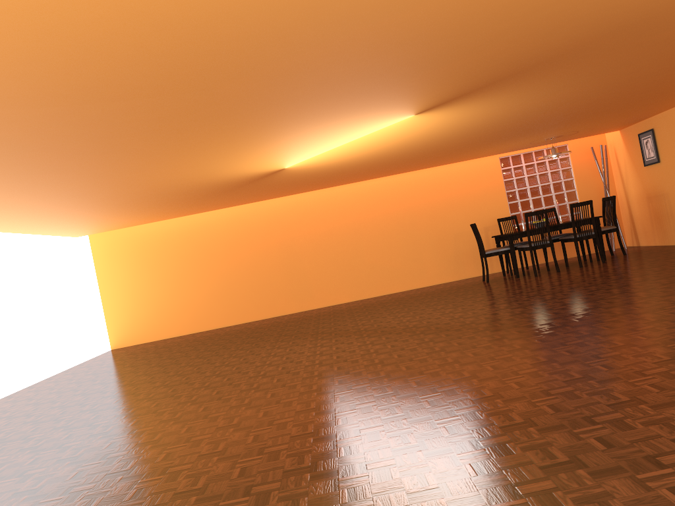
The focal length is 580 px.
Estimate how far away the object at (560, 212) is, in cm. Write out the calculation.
Edge pixels: (560, 204), (560, 222)
True size: about 24.2 cm
Size in pixels = 222 - 204 = 18 px
Distance = focal length * true size / size in pixels = 580 * 24.2 / 18 = 779.8 cm
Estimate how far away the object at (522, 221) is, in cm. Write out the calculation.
Edge pixels: (520, 212), (523, 230)
True size: about 23.9 cm
Size in pixels = sqrt((523 - 520)^2 + (230 - 212)^2) = 18 px
Distance = focal length * true size / size in pixels = 580 * 23.9 / 18 = 770.1 cm
